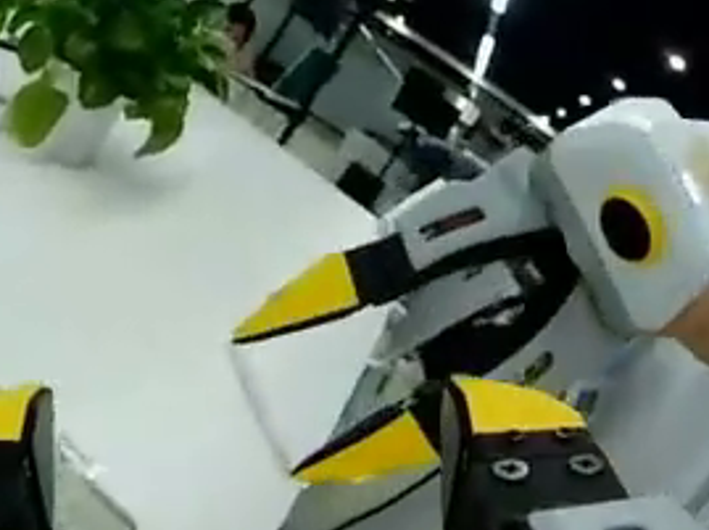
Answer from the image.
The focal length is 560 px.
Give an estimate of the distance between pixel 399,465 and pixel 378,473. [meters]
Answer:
0.008 m
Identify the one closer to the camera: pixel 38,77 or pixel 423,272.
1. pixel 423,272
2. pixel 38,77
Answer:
1
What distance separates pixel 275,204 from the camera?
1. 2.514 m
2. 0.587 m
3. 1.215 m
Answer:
3
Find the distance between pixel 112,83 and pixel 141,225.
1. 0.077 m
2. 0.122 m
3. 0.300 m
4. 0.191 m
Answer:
4
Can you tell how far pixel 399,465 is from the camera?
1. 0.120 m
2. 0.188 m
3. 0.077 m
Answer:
2
